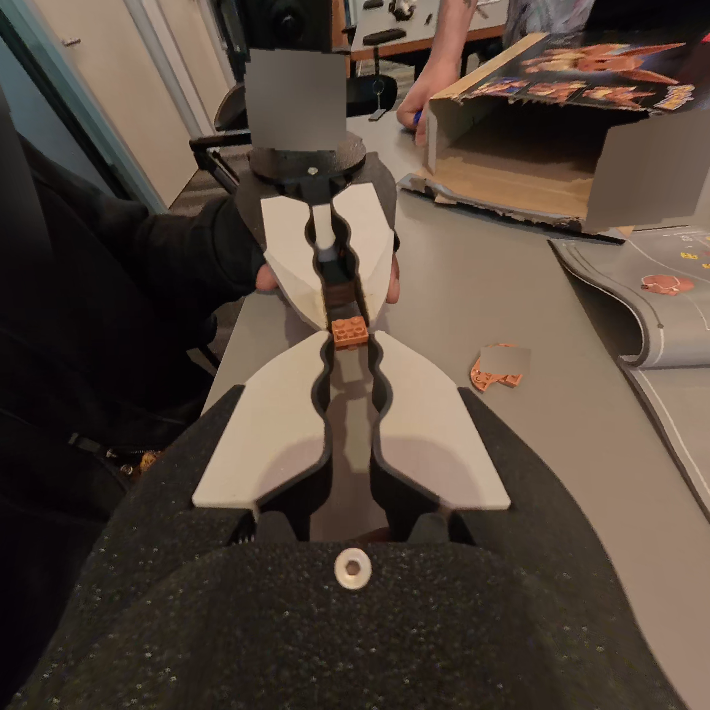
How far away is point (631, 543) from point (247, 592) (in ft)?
0.684

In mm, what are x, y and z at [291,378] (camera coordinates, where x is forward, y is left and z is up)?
(97, 20, -7)

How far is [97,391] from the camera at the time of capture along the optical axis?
0.797 ft

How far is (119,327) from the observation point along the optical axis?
273 millimetres

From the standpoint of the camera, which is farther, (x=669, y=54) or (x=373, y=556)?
(x=669, y=54)

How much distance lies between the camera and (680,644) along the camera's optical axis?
0.138 m

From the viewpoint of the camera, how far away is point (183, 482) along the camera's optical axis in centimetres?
6.5

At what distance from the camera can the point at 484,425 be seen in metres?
0.082

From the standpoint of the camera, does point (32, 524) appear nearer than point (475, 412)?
No

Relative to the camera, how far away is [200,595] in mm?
46

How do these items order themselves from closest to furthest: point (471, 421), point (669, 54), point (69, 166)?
point (471, 421), point (669, 54), point (69, 166)

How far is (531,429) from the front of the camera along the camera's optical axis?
204mm

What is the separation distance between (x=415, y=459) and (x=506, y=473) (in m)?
0.021

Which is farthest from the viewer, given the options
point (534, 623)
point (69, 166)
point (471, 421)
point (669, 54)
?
point (69, 166)

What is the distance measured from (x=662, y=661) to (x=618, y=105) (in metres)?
0.417

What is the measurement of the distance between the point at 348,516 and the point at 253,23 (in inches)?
10.23

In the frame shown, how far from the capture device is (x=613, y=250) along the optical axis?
282mm

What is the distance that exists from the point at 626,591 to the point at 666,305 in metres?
0.170

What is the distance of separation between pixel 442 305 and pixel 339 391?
0.404ft

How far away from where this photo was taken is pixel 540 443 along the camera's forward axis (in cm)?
19.7

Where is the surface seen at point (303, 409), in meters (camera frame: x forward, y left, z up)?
(0.086, 0.014, -0.015)

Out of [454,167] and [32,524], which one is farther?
[454,167]

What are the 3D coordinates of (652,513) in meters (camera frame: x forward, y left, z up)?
(0.168, -0.163, -0.086)
